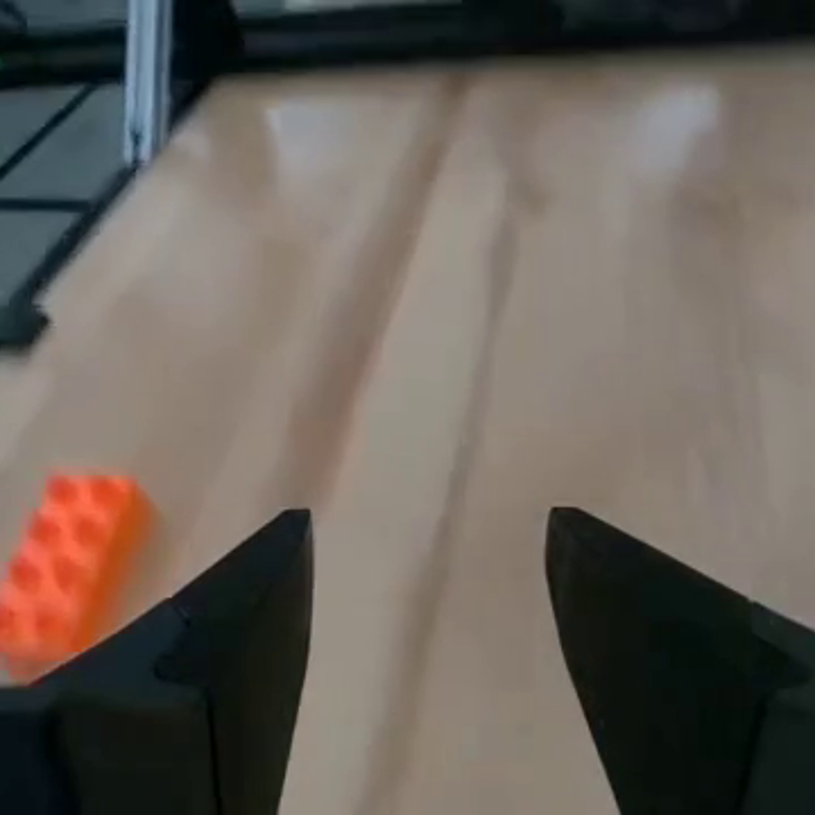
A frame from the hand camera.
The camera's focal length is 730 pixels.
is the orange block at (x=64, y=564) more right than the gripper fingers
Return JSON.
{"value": false}
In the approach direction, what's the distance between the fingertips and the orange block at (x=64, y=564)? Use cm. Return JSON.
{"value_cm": 10.1}
